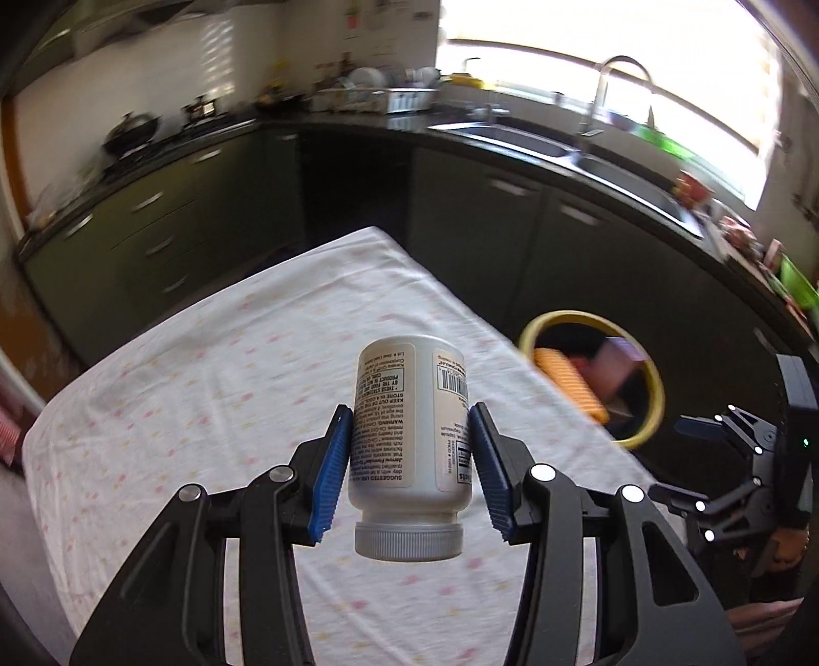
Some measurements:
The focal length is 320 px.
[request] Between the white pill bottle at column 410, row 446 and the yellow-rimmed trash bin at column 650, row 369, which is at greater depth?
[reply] the yellow-rimmed trash bin
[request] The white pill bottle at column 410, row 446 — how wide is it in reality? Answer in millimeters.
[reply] approx. 40 mm
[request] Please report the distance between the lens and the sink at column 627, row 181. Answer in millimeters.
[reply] approx. 732 mm
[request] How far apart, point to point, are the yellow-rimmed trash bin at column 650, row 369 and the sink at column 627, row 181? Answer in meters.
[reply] approx. 0.737 m
